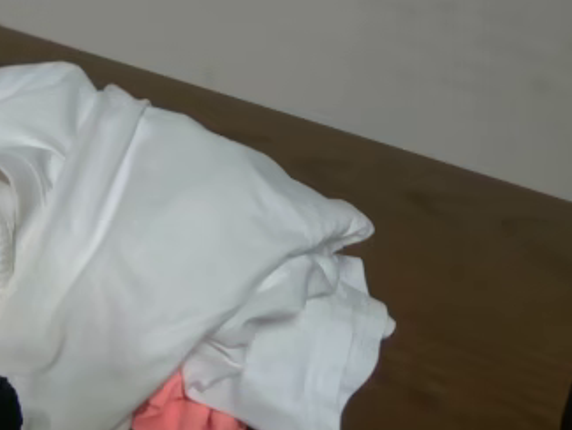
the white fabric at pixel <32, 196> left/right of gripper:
Left
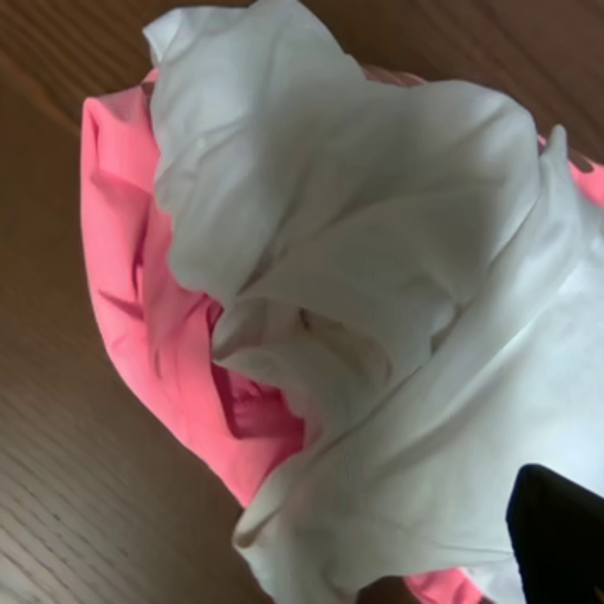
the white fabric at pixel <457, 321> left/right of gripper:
Right
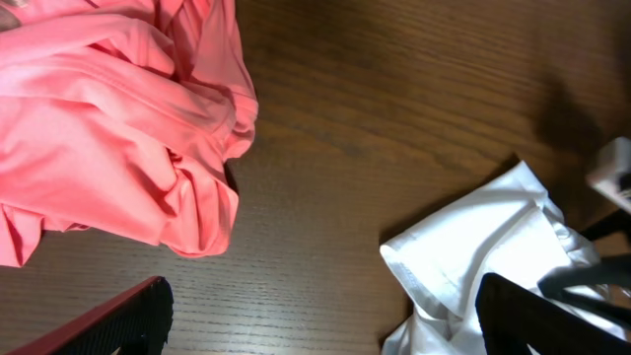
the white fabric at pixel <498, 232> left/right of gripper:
Right
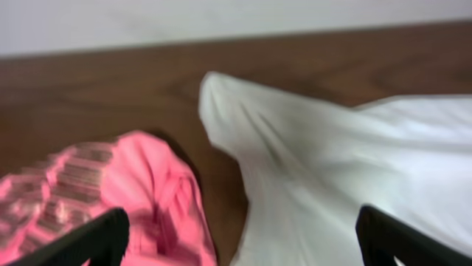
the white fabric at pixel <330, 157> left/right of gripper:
Right
